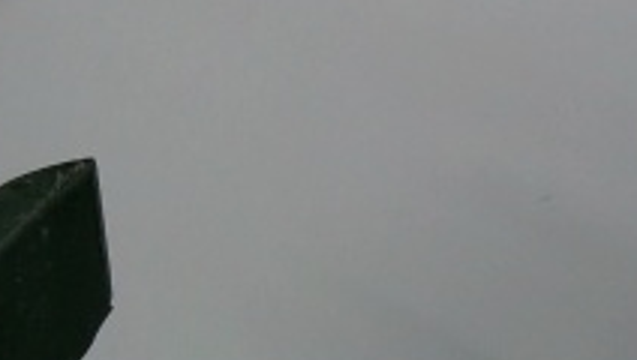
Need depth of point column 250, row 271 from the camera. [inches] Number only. 9.8
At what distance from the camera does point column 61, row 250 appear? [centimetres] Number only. 7.9
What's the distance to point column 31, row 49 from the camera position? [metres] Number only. 0.367
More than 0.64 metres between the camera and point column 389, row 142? No.
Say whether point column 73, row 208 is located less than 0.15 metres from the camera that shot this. Yes.
